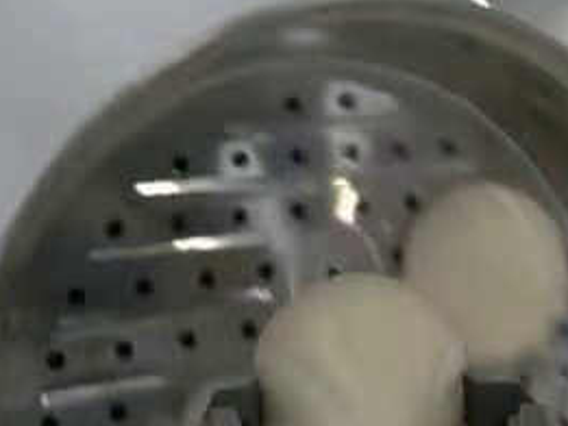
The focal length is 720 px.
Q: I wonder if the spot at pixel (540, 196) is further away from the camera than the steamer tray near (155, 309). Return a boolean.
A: True
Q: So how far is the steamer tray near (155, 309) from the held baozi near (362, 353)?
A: 9.0 centimetres
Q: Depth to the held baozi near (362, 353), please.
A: 23.1 centimetres
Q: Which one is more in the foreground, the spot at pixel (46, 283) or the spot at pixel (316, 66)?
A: The spot at pixel (46, 283)
